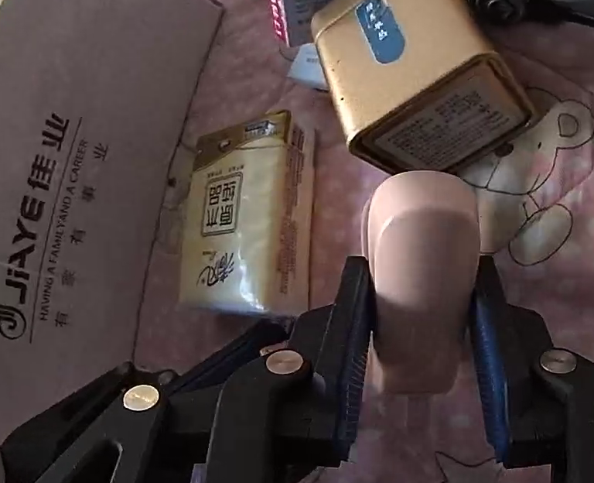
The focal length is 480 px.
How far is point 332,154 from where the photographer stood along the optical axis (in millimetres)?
181

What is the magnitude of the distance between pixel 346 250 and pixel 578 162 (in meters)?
0.083

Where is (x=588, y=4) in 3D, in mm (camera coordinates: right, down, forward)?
(77, -63, 99)

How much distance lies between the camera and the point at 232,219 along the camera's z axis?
0.567 feet

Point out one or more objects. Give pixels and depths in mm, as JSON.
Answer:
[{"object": "gold tin", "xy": [413, 68], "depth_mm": 110}, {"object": "box", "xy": [65, 130], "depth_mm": 207}, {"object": "tissue pack", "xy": [250, 215], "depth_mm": 167}, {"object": "stapler", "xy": [421, 254], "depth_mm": 99}]

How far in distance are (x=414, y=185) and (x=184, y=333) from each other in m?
0.154

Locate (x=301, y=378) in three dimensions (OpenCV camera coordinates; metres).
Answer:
(0.000, 0.025, 0.083)

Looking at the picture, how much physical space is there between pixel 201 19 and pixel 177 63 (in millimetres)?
31

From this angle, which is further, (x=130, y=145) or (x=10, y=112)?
(x=130, y=145)

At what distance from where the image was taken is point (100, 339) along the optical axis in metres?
0.236

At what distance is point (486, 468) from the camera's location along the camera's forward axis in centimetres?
12.2

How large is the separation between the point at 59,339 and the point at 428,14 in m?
0.218

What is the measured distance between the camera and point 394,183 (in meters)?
0.104

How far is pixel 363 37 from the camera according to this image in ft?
0.403

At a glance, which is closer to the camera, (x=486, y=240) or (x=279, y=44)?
(x=486, y=240)

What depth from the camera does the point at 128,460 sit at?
0.215 ft

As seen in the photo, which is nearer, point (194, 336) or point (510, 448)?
point (510, 448)

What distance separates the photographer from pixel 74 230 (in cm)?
22.0
